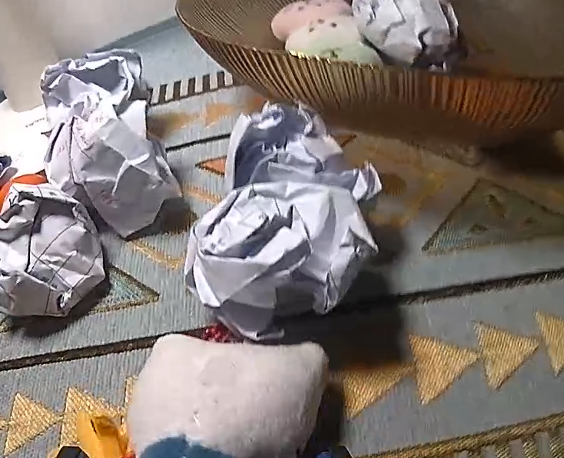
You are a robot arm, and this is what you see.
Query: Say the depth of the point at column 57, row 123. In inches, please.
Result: 9.1
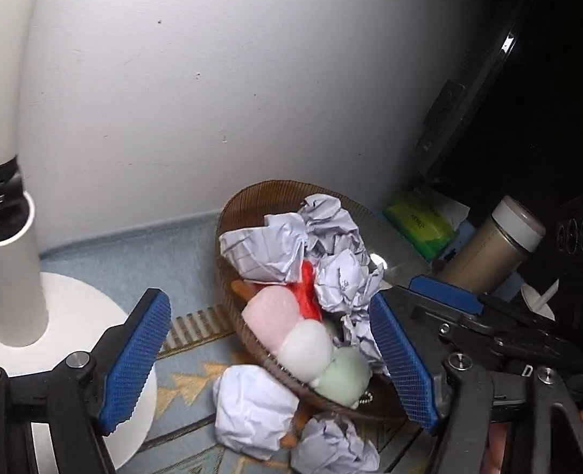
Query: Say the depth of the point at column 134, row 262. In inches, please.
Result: 10.5
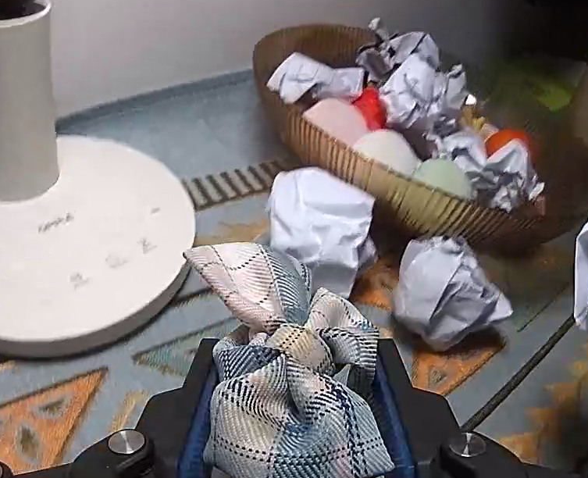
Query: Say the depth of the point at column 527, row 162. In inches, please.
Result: 10.4
